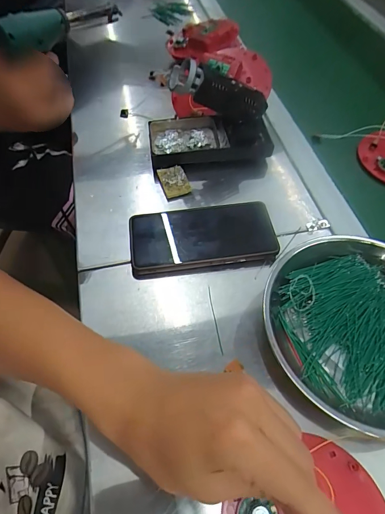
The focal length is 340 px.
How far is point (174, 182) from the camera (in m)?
0.441
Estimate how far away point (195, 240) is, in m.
0.382
